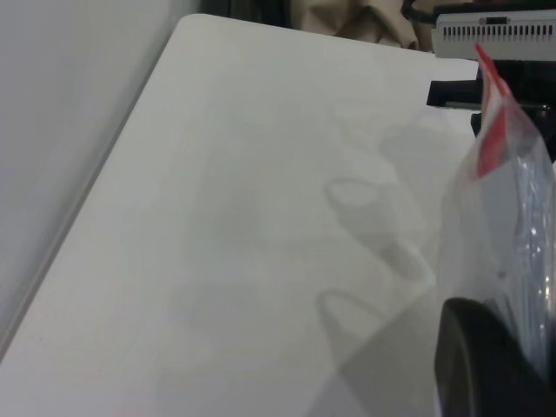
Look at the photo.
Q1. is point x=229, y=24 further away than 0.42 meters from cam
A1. Yes

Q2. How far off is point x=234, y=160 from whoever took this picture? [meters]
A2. ~0.524 meters

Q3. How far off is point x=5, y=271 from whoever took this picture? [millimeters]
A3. ~396 millimeters

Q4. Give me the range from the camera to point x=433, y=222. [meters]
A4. ~0.498 meters

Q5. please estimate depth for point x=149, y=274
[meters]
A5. ~0.413 meters

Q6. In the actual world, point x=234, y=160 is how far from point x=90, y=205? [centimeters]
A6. ~14.2 centimeters

